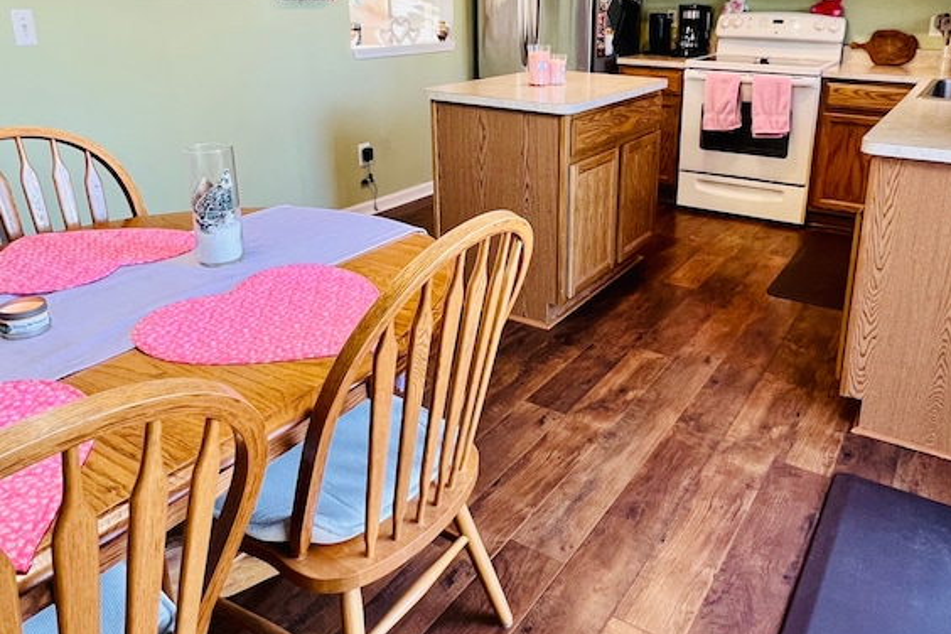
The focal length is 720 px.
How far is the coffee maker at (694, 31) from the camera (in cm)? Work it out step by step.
Opposite edges: (695, 4), (693, 58)
Physical size: about 34.6 cm
Apparent size = sqrt((695 - 693)^2 + (58 - 4)^2) = 54 px
Distance from the camera = focal length * physical size / apparent size = 720 * 34.6 / 54 = 461.3 cm
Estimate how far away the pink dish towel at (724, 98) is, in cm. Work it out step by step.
Opposite edges: (723, 72), (722, 133)
Physical size: about 33.9 cm
Apparent size = sqrt((723 - 722)^2 + (133 - 72)^2) = 61 px
Distance from the camera = focal length * physical size / apparent size = 720 * 33.9 / 61 = 400.1 cm
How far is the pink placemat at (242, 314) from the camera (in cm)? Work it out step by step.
Opposite edges: (134, 329), (372, 306)
Physical size: about 38.7 cm
Apparent size = sqrt((372 - 134)^2 + (329 - 306)^2) = 239 px
Distance from the camera = focal length * physical size / apparent size = 720 * 38.7 / 239 = 116.6 cm
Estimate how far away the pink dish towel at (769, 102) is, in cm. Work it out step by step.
Opposite edges: (772, 74), (770, 138)
Physical size: about 34.2 cm
Apparent size = sqrt((772 - 770)^2 + (138 - 74)^2) = 64 px
Distance from the camera = focal length * physical size / apparent size = 720 * 34.2 / 64 = 384.8 cm
